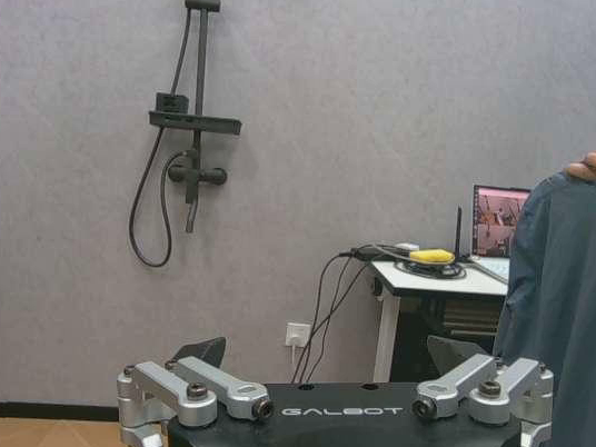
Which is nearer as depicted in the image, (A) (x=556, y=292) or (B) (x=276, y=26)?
(A) (x=556, y=292)

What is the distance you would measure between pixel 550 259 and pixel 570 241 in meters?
0.052

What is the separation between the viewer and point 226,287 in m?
1.572

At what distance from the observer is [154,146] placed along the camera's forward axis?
58.70 inches

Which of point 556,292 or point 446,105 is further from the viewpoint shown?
point 446,105

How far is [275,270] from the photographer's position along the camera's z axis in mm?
1573

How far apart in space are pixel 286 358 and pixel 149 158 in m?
0.863

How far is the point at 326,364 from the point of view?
161.7 centimetres

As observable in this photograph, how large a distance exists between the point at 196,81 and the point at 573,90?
1.306 m

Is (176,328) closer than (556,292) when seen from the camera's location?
No

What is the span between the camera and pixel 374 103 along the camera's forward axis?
1514 millimetres

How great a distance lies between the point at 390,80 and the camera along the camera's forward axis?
1506 millimetres

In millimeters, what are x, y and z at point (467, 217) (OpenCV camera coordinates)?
(614, -21, 1578)

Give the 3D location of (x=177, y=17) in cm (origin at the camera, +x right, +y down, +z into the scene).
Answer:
(-38.7, -66.1, 144.3)

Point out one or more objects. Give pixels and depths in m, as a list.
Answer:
- garment [593, 339]: 0.593 m

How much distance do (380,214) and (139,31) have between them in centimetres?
100.1

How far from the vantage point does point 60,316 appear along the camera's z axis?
1552mm

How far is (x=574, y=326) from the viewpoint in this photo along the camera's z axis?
63.5 centimetres
